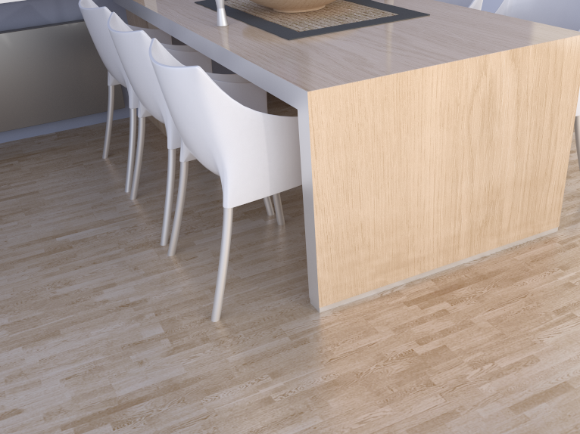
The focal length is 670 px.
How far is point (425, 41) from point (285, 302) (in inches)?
37.9

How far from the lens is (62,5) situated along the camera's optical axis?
11.9 feet

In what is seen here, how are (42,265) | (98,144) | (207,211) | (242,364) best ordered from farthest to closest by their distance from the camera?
(98,144) > (207,211) > (42,265) > (242,364)

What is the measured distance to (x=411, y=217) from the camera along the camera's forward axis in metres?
2.13

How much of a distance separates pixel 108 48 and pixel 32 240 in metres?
0.87

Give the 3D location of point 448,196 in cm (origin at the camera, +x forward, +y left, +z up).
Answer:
(217, -51, 7)

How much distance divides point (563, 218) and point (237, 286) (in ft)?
4.21

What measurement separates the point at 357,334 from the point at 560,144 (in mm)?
984

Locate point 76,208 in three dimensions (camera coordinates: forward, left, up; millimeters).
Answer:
(2934, 930, 37)

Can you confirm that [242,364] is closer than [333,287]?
Yes

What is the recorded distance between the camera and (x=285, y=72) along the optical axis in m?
1.98

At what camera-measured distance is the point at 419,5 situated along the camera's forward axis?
273cm

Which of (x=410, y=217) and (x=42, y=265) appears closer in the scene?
(x=410, y=217)

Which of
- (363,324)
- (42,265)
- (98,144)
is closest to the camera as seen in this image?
(363,324)

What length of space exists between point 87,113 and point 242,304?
209cm

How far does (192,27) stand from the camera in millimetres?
2632

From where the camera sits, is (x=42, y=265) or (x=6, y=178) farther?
(x=6, y=178)

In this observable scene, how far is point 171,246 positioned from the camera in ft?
8.16

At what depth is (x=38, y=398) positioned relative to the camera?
185cm

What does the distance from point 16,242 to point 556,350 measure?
2.03 m

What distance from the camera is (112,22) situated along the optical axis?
2575 mm

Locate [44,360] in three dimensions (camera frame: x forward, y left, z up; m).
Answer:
(2.00, 0.73, -0.43)

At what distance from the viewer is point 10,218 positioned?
114 inches
